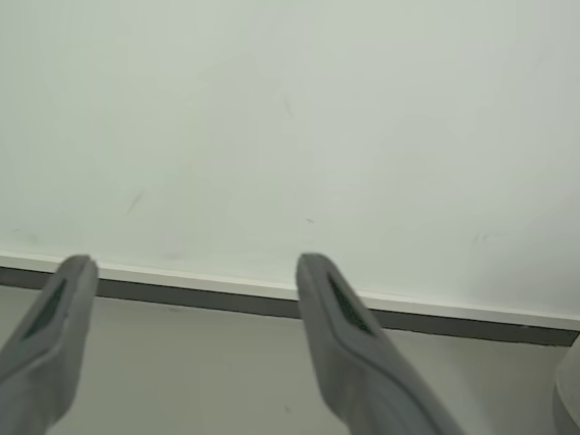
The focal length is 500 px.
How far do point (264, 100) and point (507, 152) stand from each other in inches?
14.45

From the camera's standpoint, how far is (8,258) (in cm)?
75.5

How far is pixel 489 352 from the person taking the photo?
949 millimetres

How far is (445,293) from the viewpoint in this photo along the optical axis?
928 millimetres

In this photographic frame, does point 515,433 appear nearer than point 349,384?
No

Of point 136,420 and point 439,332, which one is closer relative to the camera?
point 136,420

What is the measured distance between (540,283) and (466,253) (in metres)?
0.159

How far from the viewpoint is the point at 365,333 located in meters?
0.087

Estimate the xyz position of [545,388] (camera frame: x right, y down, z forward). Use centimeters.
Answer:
(41.5, 28.3, 90.2)

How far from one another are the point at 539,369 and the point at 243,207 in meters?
0.588

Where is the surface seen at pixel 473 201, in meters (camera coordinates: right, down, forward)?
(0.277, -0.025, 0.839)

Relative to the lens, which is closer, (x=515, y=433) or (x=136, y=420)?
(x=136, y=420)

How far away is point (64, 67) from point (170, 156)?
19.2 cm

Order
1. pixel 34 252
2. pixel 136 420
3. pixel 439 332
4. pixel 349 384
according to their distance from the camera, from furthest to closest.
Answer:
pixel 439 332 → pixel 34 252 → pixel 136 420 → pixel 349 384

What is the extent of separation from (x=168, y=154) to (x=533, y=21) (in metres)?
0.510

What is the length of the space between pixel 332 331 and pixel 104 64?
65.4cm

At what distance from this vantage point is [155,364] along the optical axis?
0.727 metres

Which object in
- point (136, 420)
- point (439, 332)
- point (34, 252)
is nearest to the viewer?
point (136, 420)

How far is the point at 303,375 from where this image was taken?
786 mm

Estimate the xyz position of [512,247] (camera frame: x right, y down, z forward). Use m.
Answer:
(0.355, 0.049, 0.895)

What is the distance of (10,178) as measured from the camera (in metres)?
0.699

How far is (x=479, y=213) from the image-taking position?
2.796ft

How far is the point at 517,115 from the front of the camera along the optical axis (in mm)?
776
